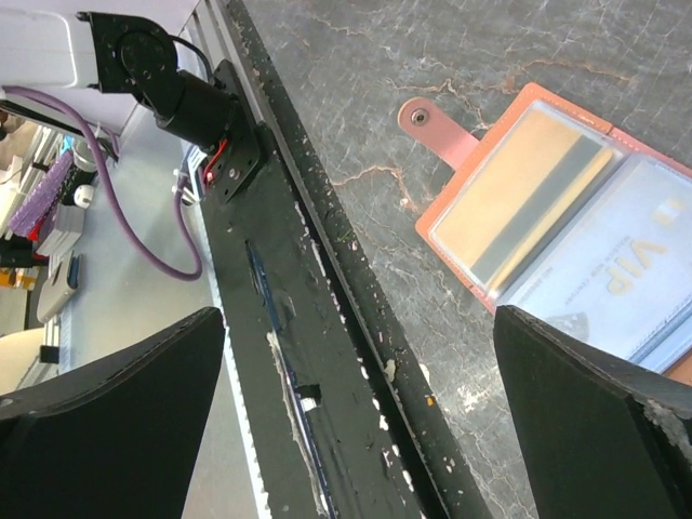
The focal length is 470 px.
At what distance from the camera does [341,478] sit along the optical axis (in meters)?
0.277

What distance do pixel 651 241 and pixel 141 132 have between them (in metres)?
0.710

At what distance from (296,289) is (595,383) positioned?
0.282 metres

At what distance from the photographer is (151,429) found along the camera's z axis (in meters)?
0.100

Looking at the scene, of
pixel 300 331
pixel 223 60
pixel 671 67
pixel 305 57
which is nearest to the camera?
pixel 671 67

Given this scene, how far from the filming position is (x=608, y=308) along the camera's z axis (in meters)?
0.190

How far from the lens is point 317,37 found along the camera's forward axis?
1.417ft

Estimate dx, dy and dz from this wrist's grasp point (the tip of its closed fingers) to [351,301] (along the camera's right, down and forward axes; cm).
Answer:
(0.0, 1.1, 17.1)

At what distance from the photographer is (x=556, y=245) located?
213 millimetres

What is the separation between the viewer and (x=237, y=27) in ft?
1.873

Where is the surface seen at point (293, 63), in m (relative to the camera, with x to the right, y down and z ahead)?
(-0.050, -0.189, 0.450)

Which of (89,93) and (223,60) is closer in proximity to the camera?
(223,60)

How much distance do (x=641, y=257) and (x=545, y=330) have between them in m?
0.103

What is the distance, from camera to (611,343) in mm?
186

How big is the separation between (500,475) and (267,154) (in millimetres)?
329

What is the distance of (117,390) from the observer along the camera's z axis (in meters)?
0.087

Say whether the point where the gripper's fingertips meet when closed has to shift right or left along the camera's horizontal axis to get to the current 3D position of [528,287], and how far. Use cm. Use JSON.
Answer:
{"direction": "right", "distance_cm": 8.2}

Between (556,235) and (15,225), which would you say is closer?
(556,235)

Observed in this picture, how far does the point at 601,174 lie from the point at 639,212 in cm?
2.6

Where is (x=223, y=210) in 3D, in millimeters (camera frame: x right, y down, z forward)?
(-118, -47, 454)

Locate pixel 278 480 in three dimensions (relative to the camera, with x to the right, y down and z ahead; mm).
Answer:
(-45, 147, 310)

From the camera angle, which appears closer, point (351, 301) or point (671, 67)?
point (671, 67)

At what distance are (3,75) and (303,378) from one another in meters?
0.322

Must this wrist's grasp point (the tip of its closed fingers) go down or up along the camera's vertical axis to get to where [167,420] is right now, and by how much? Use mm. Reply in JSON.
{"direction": "down", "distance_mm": 19}

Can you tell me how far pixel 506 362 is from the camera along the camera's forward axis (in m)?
0.136

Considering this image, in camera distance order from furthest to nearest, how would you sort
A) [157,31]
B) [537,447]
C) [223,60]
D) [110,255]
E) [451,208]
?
[110,255], [223,60], [157,31], [451,208], [537,447]

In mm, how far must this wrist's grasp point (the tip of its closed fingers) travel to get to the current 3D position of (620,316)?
114
